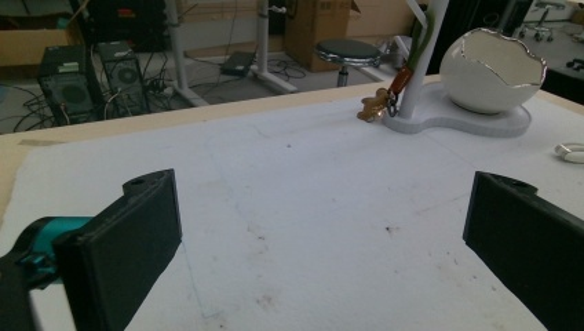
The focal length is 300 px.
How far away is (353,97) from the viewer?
495mm

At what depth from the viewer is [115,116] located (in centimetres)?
151.5

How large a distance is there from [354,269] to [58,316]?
20.4 cm

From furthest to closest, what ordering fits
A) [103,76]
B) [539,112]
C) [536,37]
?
[536,37] → [103,76] → [539,112]

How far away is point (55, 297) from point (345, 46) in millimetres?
1380

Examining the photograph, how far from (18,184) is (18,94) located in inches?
80.87

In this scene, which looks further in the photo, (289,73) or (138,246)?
(289,73)

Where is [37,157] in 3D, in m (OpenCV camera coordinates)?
(-0.267, -0.007, 0.313)

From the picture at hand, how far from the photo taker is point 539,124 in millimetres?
462

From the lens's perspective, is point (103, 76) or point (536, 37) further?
point (536, 37)

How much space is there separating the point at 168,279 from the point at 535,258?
21.5 cm

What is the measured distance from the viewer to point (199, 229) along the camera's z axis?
25.2 centimetres

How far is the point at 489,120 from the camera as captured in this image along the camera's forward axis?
429 mm

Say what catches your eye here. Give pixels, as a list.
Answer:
- bowl (493, 68)

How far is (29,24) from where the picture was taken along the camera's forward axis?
1.899 m

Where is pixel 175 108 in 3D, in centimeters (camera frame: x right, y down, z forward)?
(-66.7, -32.3, 172.2)

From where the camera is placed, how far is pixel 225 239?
9.70 inches

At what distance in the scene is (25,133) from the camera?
0.379 m
